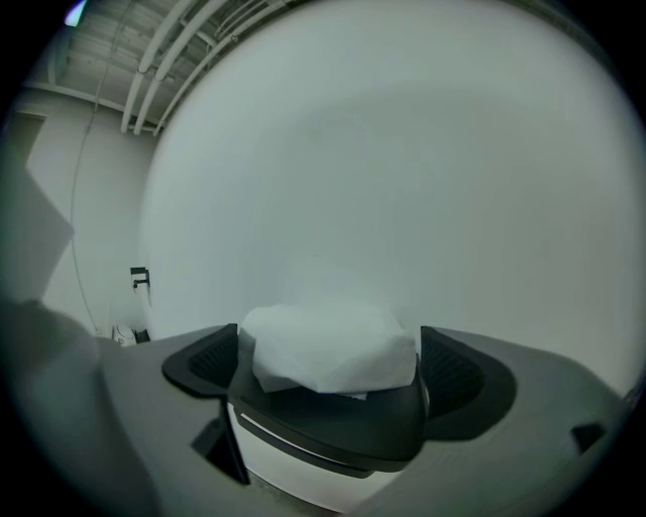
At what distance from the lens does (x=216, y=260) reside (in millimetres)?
212

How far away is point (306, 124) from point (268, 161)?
0.067 metres

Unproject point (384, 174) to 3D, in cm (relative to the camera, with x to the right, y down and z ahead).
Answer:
(5.5, -7.4, 12.5)

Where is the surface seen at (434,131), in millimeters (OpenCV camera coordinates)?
(108, -119, 104)

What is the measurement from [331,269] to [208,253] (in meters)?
0.216

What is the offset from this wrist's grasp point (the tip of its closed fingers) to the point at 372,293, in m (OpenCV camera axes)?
(0.051, -0.018, 0.024)

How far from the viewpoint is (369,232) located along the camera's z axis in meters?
0.131

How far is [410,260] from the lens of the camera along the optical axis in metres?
0.118

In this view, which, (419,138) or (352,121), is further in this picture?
(352,121)

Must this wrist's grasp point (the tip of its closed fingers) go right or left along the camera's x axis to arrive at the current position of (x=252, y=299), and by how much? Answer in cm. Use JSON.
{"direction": "left", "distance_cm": 8.5}

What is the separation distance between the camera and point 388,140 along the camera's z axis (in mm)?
122

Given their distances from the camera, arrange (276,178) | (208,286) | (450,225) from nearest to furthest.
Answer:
(450,225), (276,178), (208,286)

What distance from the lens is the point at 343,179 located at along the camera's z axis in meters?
0.140

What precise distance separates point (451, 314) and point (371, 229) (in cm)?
10.4

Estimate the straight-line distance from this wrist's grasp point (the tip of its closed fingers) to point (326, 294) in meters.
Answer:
0.044

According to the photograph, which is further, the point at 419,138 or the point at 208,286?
the point at 208,286

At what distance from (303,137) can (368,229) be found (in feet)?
0.455

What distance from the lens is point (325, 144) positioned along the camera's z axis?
147mm

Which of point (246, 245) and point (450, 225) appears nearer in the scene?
point (450, 225)

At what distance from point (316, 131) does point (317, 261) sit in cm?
15.2

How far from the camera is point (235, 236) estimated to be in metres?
0.197

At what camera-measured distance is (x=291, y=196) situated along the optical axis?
16.3 cm

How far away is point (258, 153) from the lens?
185 millimetres

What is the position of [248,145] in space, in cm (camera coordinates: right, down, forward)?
(-11.7, -16.9, 19.4)

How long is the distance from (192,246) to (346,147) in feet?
1.035

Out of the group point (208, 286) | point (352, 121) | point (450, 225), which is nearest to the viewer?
point (450, 225)
